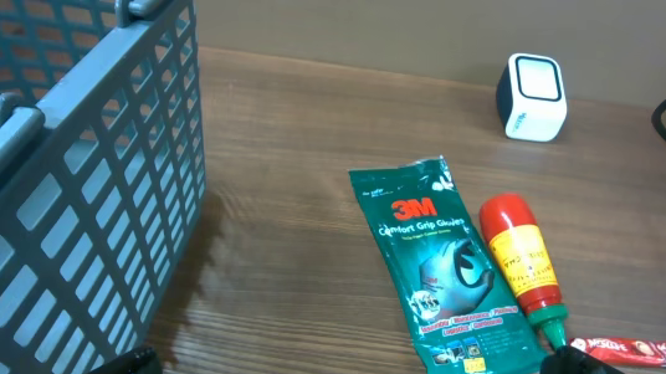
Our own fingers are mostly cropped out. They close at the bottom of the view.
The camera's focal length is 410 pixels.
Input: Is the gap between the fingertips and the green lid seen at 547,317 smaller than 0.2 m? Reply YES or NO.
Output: NO
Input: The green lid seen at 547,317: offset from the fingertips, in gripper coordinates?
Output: 0.192 m to the right, 0.194 m down, 0.257 m forward
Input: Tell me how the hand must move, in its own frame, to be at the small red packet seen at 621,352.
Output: 0.275 m to the right, 0.232 m down, 0.247 m forward
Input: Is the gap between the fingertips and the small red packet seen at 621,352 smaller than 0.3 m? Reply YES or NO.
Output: NO
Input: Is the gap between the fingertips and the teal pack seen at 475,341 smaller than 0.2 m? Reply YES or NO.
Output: NO
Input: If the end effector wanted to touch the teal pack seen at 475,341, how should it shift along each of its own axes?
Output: 0.113 m to the right, 0.204 m down, 0.234 m forward
